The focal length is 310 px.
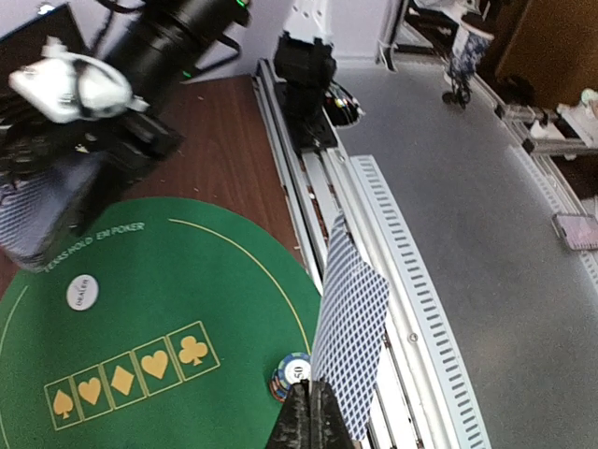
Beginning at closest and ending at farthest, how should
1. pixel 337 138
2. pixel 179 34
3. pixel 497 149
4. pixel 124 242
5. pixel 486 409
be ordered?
pixel 179 34, pixel 486 409, pixel 124 242, pixel 337 138, pixel 497 149

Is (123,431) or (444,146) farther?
(444,146)

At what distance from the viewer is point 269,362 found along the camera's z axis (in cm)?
30.7

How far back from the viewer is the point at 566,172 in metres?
0.55

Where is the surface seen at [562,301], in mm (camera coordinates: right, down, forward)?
(391, 104, 368)

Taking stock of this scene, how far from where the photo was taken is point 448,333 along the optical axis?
0.34m

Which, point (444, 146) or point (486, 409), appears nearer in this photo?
point (486, 409)

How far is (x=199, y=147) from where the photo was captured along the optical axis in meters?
0.46

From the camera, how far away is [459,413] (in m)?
0.29

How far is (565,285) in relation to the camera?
38.3 centimetres

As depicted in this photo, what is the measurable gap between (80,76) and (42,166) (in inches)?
1.70

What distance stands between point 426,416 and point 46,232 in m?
0.37

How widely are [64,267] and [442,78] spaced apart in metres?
0.84

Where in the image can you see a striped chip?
(288, 376)

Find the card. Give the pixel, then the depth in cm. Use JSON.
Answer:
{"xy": [348, 341], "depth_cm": 10.3}

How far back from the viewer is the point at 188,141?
0.47 meters

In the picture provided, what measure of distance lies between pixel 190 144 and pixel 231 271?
0.23 meters

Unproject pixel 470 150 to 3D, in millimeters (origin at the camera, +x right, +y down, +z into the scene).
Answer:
(300, -154, 514)

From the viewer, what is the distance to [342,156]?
1.525 ft
